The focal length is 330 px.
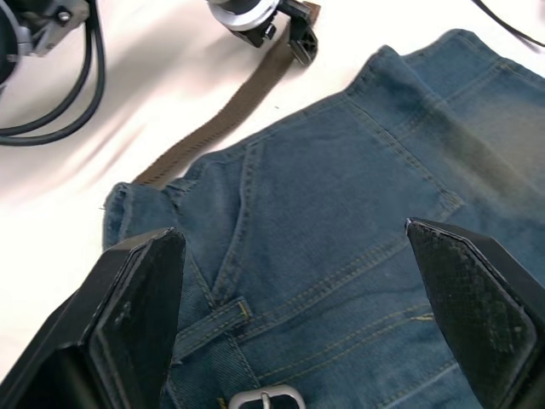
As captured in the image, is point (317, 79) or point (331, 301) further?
point (317, 79)

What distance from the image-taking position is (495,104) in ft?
1.020

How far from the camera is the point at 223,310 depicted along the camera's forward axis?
0.199 m

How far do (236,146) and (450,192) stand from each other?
0.565ft

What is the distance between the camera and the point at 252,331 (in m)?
0.196

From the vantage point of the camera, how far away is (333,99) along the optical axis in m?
0.310

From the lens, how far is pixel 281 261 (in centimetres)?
22.0

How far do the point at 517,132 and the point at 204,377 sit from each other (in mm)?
320

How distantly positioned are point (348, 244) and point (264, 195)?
0.227 feet

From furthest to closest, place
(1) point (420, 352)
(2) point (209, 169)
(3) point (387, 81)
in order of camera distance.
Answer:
(3) point (387, 81) → (2) point (209, 169) → (1) point (420, 352)

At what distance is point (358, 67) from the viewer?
0.343m

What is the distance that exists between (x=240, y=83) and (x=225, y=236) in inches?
6.79

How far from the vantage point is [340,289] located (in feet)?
0.697

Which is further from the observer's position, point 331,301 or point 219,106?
point 219,106

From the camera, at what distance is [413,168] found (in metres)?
0.269

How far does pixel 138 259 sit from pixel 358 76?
0.308m

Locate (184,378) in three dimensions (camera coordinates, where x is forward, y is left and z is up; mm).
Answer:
(187, 49, -99)

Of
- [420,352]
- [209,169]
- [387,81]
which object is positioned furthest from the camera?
[387,81]

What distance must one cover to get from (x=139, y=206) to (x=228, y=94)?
14.4cm

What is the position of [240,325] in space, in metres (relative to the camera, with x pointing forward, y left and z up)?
(0.197, 0.019, -0.072)

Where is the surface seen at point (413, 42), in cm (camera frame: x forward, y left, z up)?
(36.7, -15.7, 17.7)

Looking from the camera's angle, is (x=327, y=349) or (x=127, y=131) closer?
(x=327, y=349)

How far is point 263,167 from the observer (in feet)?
0.861
